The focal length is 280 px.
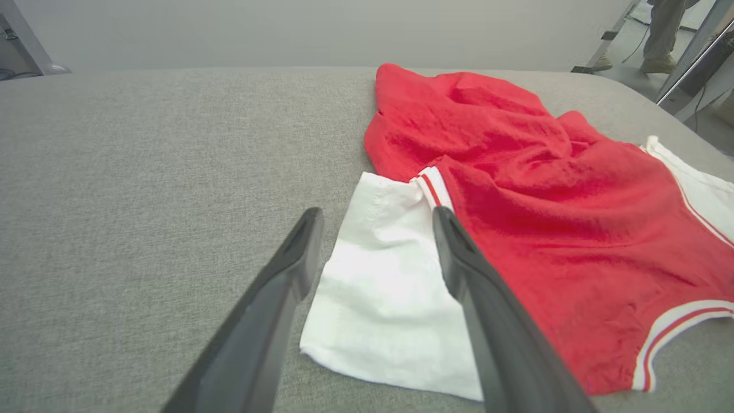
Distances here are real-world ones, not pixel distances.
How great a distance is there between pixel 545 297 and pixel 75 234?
0.303 metres

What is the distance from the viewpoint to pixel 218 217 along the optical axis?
188mm

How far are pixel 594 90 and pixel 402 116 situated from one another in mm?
422

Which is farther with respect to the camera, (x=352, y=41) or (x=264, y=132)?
(x=352, y=41)

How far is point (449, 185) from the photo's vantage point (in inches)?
7.48

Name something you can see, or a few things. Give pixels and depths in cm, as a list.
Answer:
- garment (544, 190): 22.0 cm
- white sleeve (379, 275): 17.3 cm

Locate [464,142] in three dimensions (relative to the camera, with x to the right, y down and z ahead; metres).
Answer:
(0.084, -0.046, 0.236)

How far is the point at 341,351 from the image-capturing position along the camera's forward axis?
149mm

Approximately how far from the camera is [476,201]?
0.195 m

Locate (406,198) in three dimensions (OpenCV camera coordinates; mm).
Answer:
(26, 1, 179)

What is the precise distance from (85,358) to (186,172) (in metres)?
0.126

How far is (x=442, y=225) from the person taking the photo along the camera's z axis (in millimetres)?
93

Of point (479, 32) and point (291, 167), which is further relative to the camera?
point (479, 32)

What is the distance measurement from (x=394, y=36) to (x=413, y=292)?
554 mm

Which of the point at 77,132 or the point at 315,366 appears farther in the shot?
the point at 77,132

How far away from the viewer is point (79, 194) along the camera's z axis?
0.608ft

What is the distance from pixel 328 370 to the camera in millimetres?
146

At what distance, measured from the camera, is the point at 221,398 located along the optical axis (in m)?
0.051
